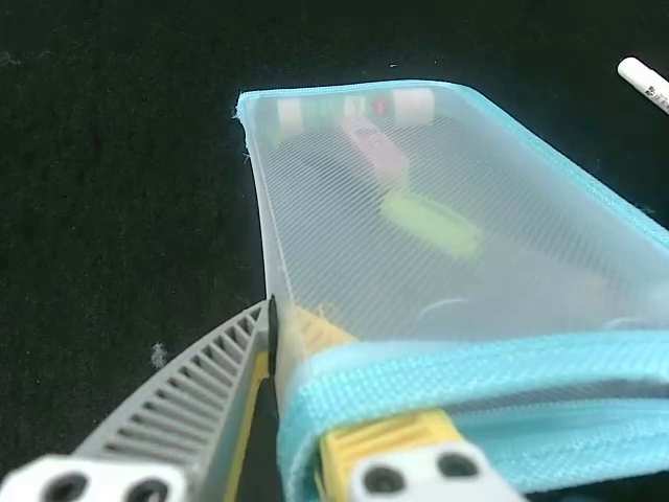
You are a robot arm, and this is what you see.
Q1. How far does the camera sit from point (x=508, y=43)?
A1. ~11.7 in

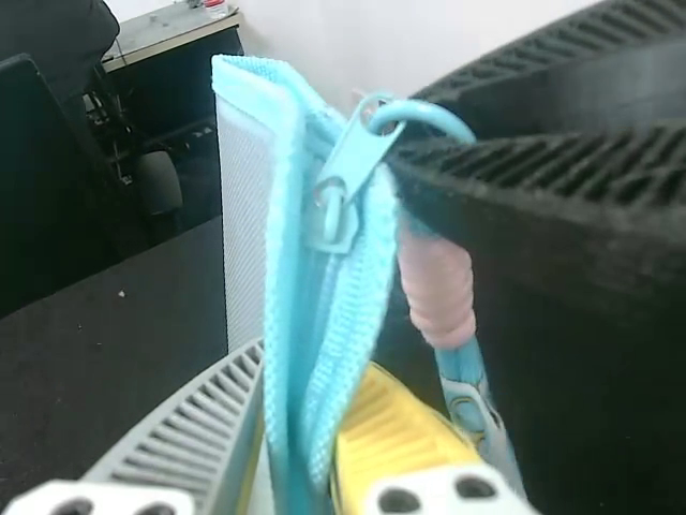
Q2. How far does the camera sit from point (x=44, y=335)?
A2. ~17.5 in

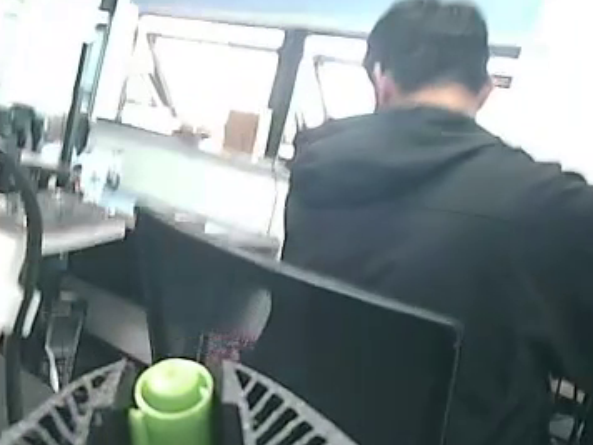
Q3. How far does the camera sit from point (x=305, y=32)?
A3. ~101.2 in

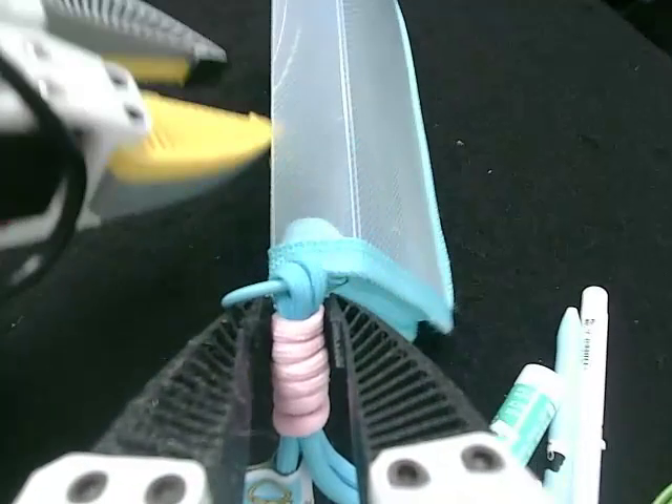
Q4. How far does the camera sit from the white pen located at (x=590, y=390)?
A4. ~9.0 in

